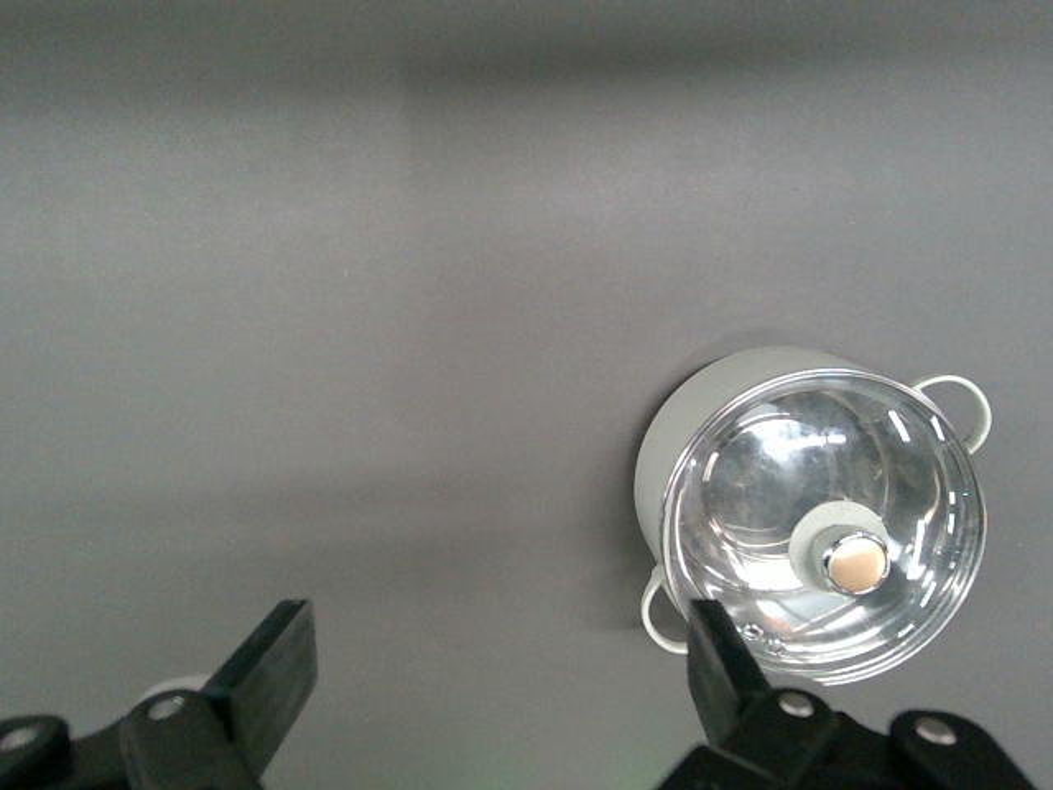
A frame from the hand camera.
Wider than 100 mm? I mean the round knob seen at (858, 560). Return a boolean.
False
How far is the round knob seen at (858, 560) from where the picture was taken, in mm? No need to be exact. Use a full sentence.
Looking through the camera, the round knob seen at (858, 560) is about 419 mm away.
